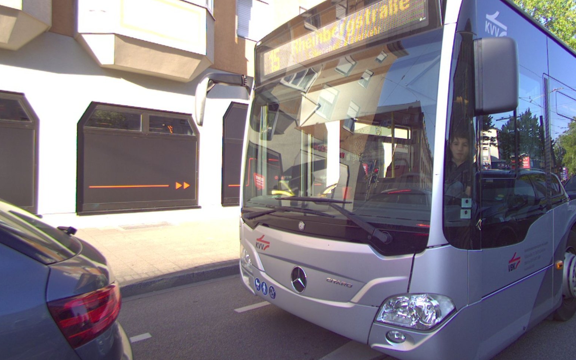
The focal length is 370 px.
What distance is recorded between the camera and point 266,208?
3.45 m

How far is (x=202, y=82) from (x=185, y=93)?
20.5ft

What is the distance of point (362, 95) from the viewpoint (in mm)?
3012

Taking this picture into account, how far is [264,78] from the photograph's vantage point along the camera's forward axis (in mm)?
3911

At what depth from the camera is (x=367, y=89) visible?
2.94 m

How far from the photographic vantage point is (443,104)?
221 cm

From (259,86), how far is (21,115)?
618 centimetres

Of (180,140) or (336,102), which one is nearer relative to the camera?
(336,102)

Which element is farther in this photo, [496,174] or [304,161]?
[304,161]

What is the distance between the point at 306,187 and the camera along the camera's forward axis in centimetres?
474

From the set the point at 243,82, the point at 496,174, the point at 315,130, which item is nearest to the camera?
the point at 496,174

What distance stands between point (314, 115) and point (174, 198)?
23.6 feet

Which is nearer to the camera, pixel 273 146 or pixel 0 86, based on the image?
pixel 273 146

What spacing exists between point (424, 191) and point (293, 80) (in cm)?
165

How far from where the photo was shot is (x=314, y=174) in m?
4.78

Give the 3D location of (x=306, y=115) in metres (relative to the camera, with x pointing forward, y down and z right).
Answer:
(3.41, -0.58, 0.18)

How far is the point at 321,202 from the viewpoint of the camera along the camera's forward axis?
2.94 m

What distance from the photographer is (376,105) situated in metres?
2.88

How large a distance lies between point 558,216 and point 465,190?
1.60 meters

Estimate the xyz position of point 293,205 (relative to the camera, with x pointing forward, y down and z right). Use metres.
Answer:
(3.27, 0.22, 0.05)

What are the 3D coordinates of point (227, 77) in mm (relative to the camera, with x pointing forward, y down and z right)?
(3935, -1055, -645)

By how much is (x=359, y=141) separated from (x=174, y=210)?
7.12m

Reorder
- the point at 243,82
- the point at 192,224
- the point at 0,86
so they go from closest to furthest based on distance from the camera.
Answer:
the point at 243,82
the point at 0,86
the point at 192,224
